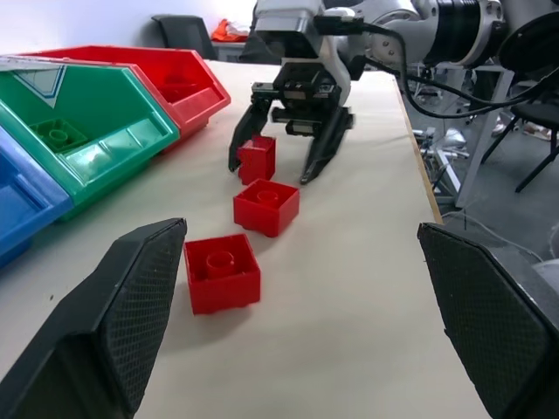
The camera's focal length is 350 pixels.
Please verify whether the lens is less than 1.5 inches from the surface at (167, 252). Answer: no
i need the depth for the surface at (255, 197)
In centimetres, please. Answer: 22.0 centimetres
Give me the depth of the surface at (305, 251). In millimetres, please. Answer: 197 millimetres
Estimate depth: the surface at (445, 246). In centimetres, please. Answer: 8.7 centimetres
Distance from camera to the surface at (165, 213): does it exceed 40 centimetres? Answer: no
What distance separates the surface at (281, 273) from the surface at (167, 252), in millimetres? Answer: 102 millimetres
